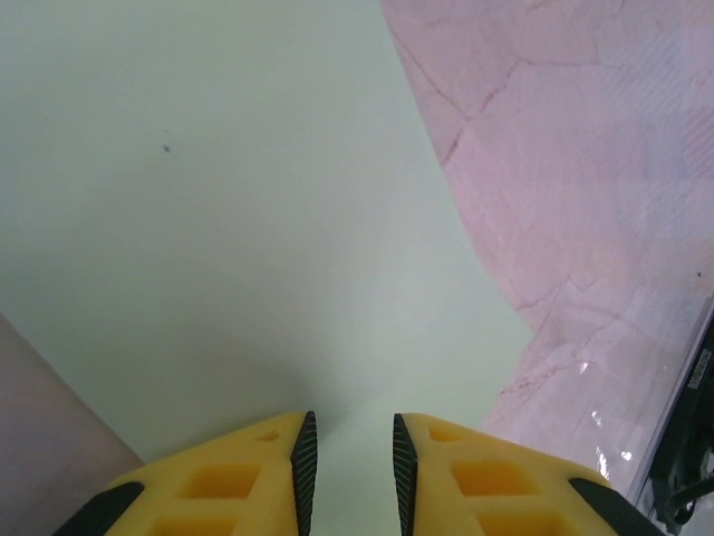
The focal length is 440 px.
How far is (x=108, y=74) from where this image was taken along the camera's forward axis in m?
0.07

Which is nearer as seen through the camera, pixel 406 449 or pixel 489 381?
pixel 406 449

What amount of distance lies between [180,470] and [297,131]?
6.5cm

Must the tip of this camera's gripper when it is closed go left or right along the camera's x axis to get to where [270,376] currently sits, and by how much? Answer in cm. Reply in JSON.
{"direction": "left", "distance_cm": 1.7}

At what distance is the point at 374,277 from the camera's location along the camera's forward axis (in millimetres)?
106

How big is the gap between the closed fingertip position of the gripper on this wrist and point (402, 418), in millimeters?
12

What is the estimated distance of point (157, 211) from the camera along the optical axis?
73 mm

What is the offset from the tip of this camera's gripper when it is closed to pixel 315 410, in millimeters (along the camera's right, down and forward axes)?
(-9, -4, 4)

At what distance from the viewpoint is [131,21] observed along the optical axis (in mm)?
67

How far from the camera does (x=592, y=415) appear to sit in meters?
0.21

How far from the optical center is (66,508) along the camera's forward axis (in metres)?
0.07

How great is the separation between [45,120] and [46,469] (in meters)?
0.05

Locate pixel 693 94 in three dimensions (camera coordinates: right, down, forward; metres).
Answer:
(0.214, -0.109, 0.270)

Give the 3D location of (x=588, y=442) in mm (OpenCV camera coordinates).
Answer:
(113, 82, 206)

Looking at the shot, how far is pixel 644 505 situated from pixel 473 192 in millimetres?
273

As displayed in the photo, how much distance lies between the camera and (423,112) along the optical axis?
0.11 meters

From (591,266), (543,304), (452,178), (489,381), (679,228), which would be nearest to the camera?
(452,178)

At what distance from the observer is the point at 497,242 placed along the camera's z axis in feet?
0.46

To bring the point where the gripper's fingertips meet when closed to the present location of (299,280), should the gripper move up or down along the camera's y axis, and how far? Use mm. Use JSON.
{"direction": "up", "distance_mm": 33}

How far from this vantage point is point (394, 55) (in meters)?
0.10

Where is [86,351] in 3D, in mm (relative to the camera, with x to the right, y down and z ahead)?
(-41, 13, 67)

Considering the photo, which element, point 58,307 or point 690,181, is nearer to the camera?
point 58,307

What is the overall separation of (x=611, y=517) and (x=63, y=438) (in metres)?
0.08

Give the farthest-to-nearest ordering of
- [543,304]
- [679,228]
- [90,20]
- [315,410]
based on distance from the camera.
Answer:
[679,228] > [543,304] > [315,410] > [90,20]

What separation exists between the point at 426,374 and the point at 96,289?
8.6 centimetres

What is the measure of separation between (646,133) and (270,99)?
22.0 cm
